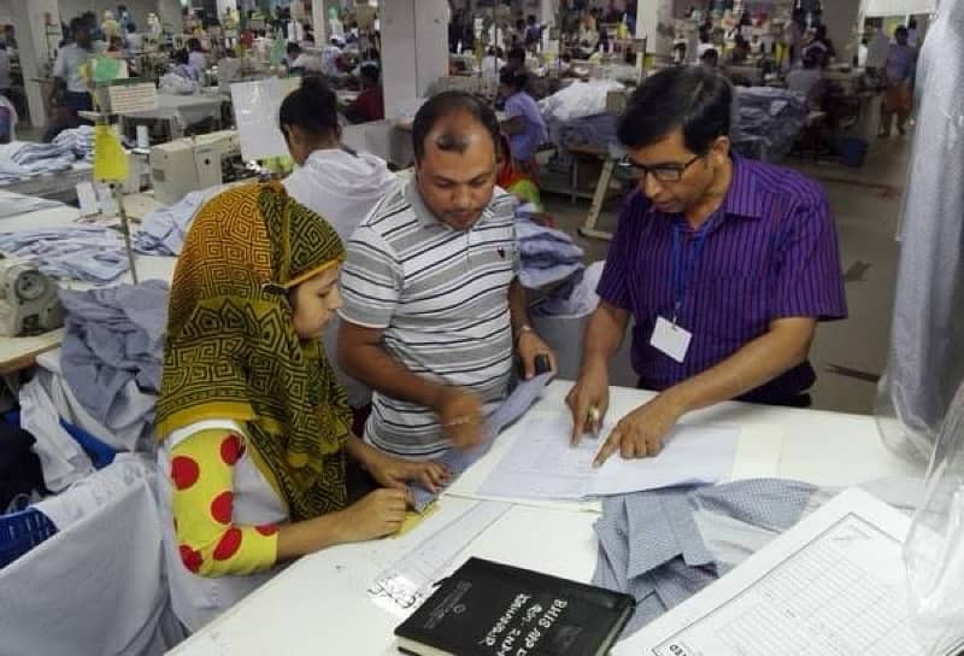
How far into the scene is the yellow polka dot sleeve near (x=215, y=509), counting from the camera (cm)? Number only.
175
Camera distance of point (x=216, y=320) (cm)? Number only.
180
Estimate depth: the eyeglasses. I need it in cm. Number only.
209
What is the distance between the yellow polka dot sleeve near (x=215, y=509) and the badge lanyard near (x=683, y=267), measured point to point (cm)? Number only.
101
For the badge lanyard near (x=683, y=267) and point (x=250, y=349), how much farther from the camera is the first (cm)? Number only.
42
